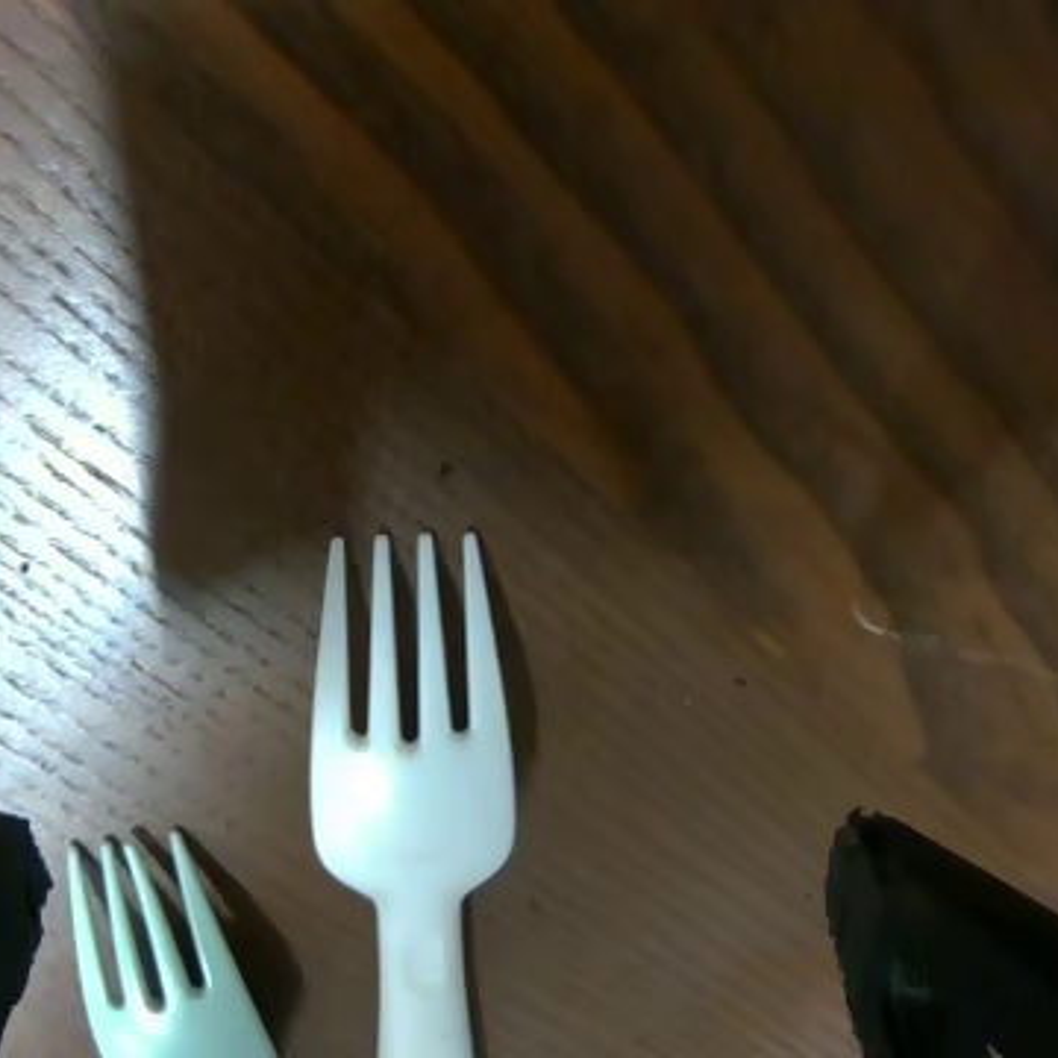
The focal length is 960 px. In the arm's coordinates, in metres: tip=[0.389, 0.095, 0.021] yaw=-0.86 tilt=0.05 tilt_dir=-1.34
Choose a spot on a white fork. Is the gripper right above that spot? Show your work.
White fork: at (412, 797)
Going straight down, the gripper lands at: (409, 705)
Offset right in the picture ≈ 0.001 m
Offset up in the picture ≈ -0.013 m
Picture right, in the arm's axes = (cos(yaw), sin(yaw)) = (cos(-0.86), sin(-0.86)) = (0.652, -0.758)
Picture up, in the arm's axes = (-sin(yaw), cos(yaw)) = (0.758, 0.652)
Move = offset right * picture right + offset up * picture up = 0.001 * (0.652, -0.758) + (-0.013) * (0.758, 0.652) = (-0.009, -0.009) m
Target = tip + move = (0.389, 0.095) + (-0.009, -0.009) = (0.380, 0.086) m
Distance to move = sqrt((-0.009)^2 + (-0.009)^2) = 0.013 m
Lined up (within 0.02 m)? 0.013 < 0.02, so yes
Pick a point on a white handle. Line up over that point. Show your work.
White handle: at (421, 924)
Going straight down, the gripper lands at: (409, 705)
Offset right in the picture ≈ 0.002 m
Offset up in the picture ≈ -0.040 m
Picture right, in the arm's axes = (cos(yaw), sin(yaw)) = (cos(-0.86), sin(-0.86)) = (0.652, -0.758)
Picture up, in the arm's axes = (-sin(yaw), cos(yaw)) = (0.758, 0.652)
Move = offset right * picture right + offset up * picture up = 0.002 * (0.652, -0.758) + (-0.040) * (0.758, 0.652) = (-0.029, -0.028) m
Target = tip + move = (0.389, 0.095) + (-0.029, -0.028) = (0.360, 0.067) m
Distance to move = sqrt((-0.029)^2 + (-0.028)^2) = 0.040 m
Already lined up (within 0.02 m)? 0.040 >= 0.02, so no
